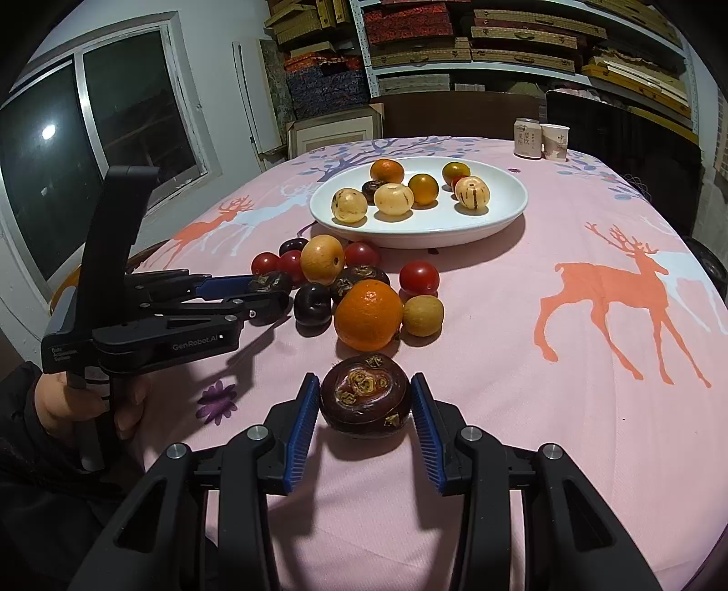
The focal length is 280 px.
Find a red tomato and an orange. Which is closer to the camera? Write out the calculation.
Red tomato: pixel (418, 277), depth ≈ 19.8 cm
Orange: pixel (367, 318), depth ≈ 16.1 cm
Depths: 16.1 < 19.8
Closer: orange
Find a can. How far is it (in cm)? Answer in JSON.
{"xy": [527, 130], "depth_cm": 43.2}
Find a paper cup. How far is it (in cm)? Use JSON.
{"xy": [554, 136], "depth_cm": 41.5}
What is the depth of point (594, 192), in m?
0.316
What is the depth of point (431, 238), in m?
0.218
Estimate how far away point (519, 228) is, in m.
0.264
